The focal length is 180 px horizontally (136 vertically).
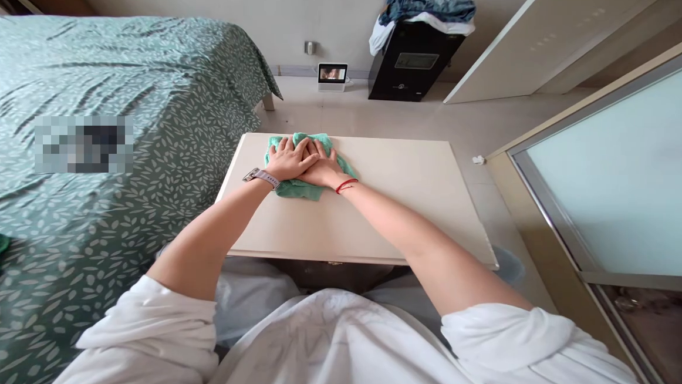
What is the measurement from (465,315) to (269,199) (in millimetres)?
345

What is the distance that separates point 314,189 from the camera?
384 mm

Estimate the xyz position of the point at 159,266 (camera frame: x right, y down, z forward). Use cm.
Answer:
(-19.3, 10.5, 16.0)

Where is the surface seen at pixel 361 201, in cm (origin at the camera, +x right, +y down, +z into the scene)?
(3.3, 2.1, 31.5)

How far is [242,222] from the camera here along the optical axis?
26.3 cm

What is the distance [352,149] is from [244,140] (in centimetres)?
27.7

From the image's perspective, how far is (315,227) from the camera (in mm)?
344

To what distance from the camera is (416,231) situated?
25.1 cm

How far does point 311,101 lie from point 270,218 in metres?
1.482

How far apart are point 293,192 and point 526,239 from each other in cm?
150.9

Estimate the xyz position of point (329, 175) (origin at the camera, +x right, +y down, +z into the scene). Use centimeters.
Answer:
(-2.6, -4.3, 37.1)

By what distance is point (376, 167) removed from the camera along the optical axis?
46.8 centimetres

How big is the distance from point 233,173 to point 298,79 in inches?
62.29

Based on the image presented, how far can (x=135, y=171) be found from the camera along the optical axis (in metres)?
0.361

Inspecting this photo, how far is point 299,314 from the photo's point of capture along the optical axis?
0.791 feet

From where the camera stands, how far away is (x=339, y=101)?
1.556 metres

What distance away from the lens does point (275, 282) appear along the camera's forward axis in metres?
0.391
